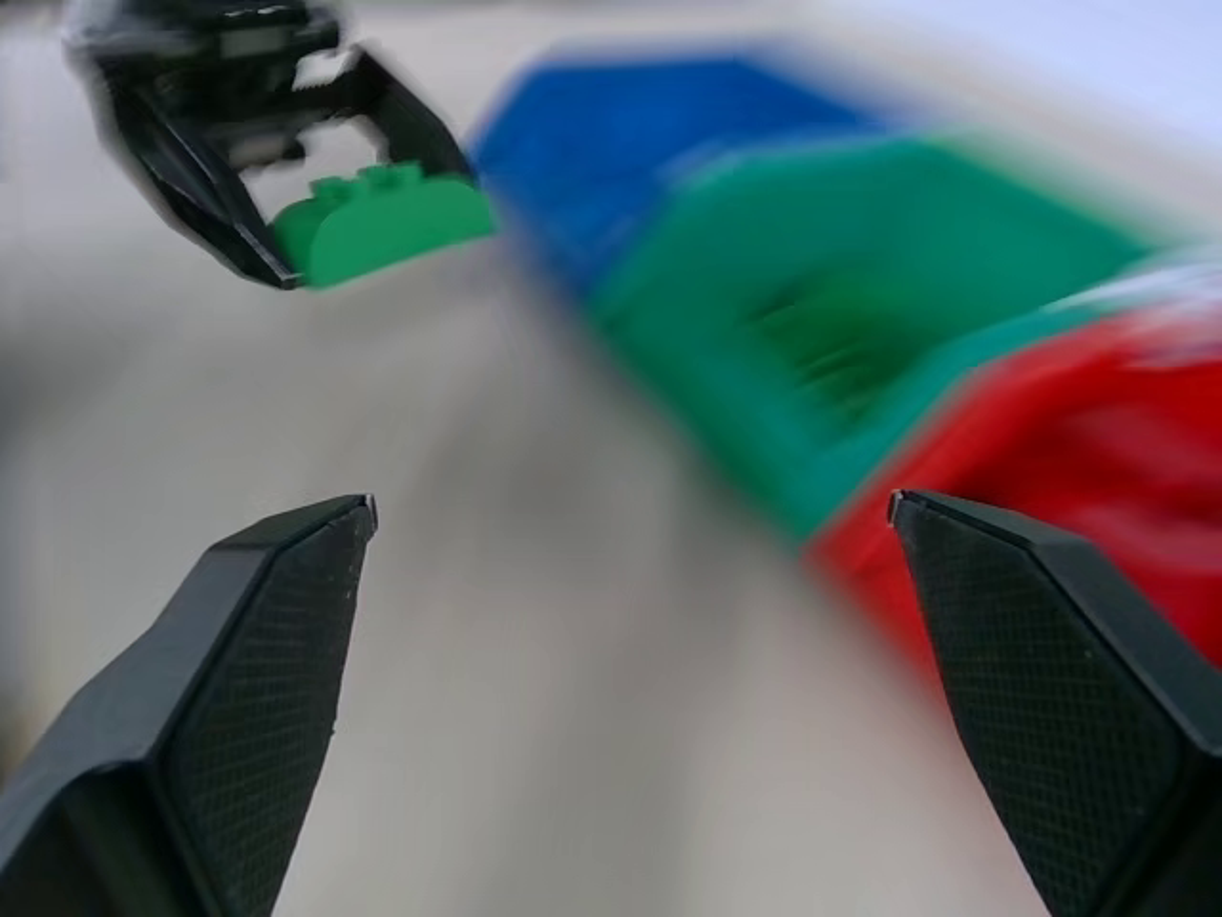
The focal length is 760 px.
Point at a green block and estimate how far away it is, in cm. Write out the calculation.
Pixel: (380, 218)
Edge pixels: (282, 248), (472, 184)
Size in pixels = sqrt((472 - 282)^2 + (248 - 184)^2) = 200 px
True size ≈ 5.9 cm
Depth = focal length * true size / size in pixels = 760 * 5.9 / 200 = 22.4 cm
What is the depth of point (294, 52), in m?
0.23
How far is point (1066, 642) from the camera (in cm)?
6.7
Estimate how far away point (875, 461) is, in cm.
20.3
